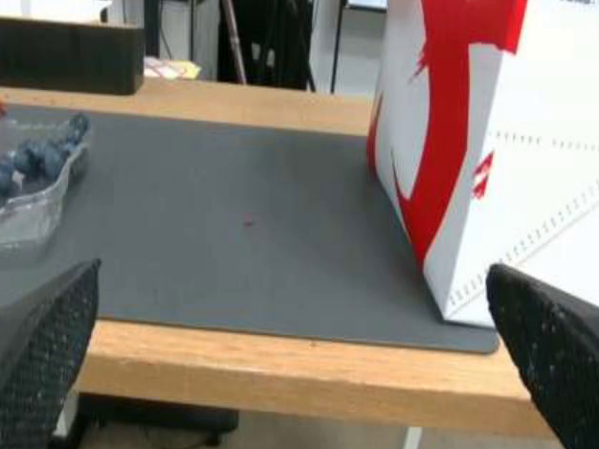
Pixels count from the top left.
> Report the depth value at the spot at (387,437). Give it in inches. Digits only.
53.2
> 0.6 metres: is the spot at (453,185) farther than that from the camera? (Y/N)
N
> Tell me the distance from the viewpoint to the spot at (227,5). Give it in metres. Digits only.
2.603
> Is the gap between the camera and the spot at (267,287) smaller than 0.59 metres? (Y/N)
Y
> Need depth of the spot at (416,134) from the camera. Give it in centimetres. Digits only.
36.3
